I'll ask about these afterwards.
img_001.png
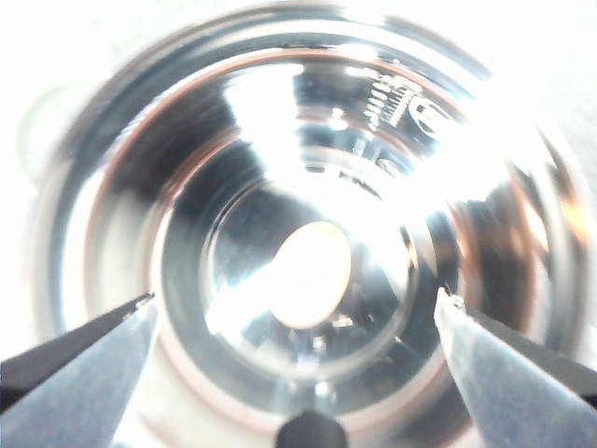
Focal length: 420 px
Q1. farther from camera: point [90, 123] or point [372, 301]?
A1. point [372, 301]

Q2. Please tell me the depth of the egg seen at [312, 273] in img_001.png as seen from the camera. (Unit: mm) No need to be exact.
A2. 280 mm

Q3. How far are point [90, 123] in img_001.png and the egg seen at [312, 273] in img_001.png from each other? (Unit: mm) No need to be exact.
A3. 157 mm

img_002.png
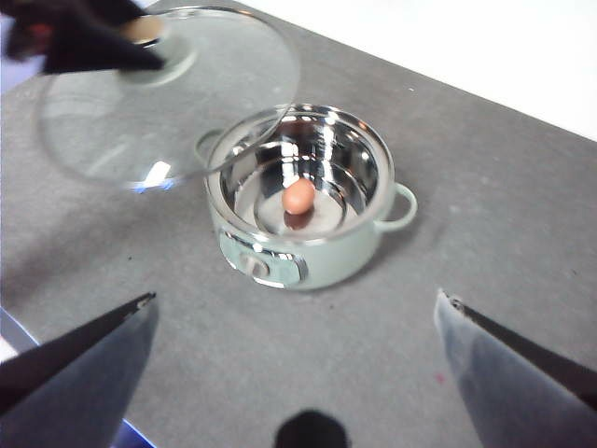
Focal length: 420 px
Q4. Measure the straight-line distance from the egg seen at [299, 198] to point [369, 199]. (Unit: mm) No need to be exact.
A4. 96 mm

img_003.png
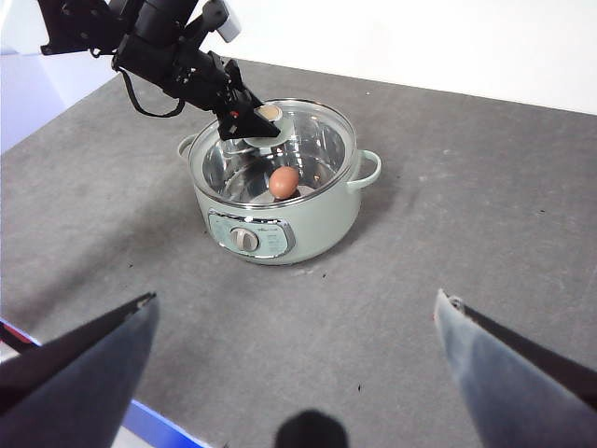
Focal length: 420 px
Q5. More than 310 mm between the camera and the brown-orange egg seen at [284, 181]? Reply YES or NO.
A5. YES

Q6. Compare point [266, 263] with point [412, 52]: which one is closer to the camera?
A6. point [266, 263]

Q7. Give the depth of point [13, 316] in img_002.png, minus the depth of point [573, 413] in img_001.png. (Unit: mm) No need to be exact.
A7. 504 mm

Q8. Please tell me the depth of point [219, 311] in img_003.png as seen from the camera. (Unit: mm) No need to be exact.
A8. 578 mm

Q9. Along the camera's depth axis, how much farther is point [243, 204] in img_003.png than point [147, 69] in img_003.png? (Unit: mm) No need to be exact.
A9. 80 mm

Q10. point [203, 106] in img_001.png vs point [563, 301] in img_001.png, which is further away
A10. point [203, 106] in img_001.png

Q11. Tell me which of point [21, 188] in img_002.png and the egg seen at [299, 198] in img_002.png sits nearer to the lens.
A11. the egg seen at [299, 198] in img_002.png

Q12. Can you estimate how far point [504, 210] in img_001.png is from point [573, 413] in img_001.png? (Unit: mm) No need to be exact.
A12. 153 mm

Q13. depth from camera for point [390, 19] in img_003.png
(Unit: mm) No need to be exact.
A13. 837 mm

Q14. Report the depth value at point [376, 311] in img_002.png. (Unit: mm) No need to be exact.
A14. 563 mm

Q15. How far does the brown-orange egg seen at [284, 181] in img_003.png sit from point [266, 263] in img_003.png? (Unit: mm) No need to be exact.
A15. 127 mm

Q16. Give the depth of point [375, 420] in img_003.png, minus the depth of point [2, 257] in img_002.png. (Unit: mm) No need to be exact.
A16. -148 mm

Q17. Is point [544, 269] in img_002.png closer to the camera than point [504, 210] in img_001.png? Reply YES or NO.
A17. NO

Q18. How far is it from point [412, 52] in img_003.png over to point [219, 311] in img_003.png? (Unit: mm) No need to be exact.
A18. 646 mm

